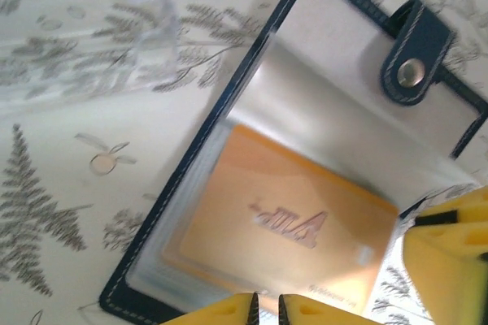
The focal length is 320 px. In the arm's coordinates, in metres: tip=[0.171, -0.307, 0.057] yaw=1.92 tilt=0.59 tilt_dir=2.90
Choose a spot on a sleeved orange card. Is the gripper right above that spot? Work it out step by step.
Sleeved orange card: pixel (276, 232)
Spot straight below the gripper: (239, 282)
Gap right in the image ≈ 0.014 m
Gap up in the image ≈ 0.019 m
Image right, in the arm's axes = (cos(yaw), sin(yaw)) = (cos(1.92), sin(1.92)) = (-0.342, 0.940)
Image up, in the arm's axes = (-sin(yaw), cos(yaw)) = (-0.940, -0.342)
Move = gap right * image right + gap up * image up = 0.014 * (-0.342, 0.940) + 0.019 * (-0.940, -0.342) = (-0.023, 0.007) m
Target = tip + move = (0.171, -0.307) + (-0.023, 0.007) = (0.148, -0.300) m
Length of the move = sqrt((-0.023)^2 + 0.007^2) = 0.024 m
Lined up (within 0.02 m)? 0.024 >= 0.02, so no
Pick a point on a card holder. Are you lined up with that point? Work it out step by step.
Card holder: pixel (325, 102)
Spot straight below the gripper: (239, 282)
Gap right in the image ≈ 0.033 m
Gap up in the image ≈ 0.071 m
Image right, in the arm's axes = (cos(yaw), sin(yaw)) = (cos(1.92), sin(1.92)) = (-0.342, 0.940)
Image up, in the arm's axes = (-sin(yaw), cos(yaw)) = (-0.940, -0.342)
Move = gap right * image right + gap up * image up = 0.033 * (-0.342, 0.940) + 0.071 * (-0.940, -0.342) = (-0.078, 0.007) m
Target = tip + move = (0.171, -0.307) + (-0.078, 0.007) = (0.093, -0.300) m
Length of the move = sqrt((-0.078)^2 + 0.007^2) = 0.078 m
Lined up (within 0.02 m)? 0.078 >= 0.02, so no
